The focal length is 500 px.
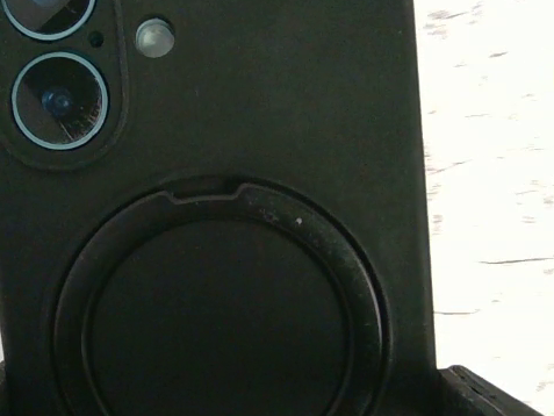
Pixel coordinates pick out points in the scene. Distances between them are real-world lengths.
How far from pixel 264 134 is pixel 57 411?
56mm

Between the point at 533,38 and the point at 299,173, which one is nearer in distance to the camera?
the point at 299,173

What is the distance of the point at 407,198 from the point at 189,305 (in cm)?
3.9

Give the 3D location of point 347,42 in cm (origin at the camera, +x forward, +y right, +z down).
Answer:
(8.2, 1.1, -2.6)

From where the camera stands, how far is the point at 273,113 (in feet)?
0.26

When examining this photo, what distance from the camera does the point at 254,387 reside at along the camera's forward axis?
0.267 ft

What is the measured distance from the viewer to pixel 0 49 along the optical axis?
0.07 meters

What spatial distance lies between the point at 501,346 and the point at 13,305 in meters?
0.22

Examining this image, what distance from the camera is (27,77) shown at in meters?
0.07

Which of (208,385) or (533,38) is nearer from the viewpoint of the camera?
(208,385)

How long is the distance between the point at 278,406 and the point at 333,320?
0.055 feet

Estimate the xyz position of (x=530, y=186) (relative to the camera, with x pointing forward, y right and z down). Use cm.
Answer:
(25.0, 11.8, -1.0)

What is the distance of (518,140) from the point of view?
250 millimetres

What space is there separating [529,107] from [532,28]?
4.0 centimetres

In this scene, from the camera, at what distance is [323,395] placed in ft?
0.27

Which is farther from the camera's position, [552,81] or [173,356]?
[552,81]

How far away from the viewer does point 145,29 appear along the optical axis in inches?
3.02

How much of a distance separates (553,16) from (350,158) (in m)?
0.24

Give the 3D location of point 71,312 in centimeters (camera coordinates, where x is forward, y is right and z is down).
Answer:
(7.7, -3.3, 1.7)

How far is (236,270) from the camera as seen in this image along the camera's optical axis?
0.263 ft

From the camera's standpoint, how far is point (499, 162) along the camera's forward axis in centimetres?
24.5
